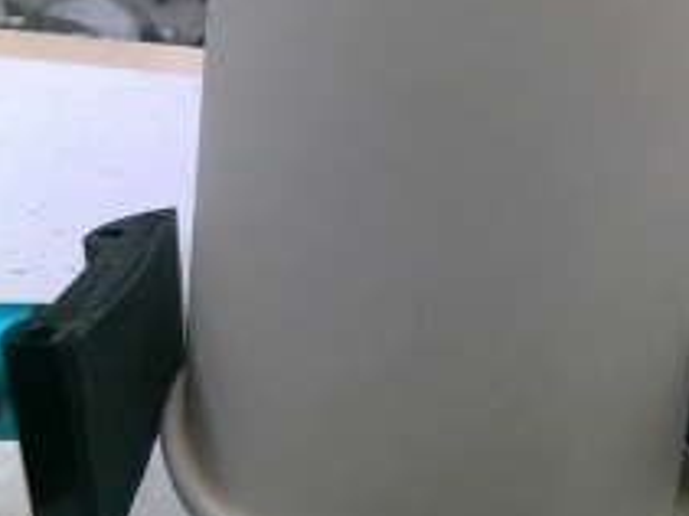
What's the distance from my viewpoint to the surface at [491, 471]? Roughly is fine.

7 cm

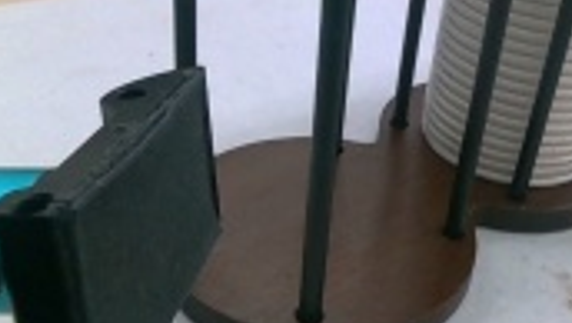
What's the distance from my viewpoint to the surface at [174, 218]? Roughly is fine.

9 cm

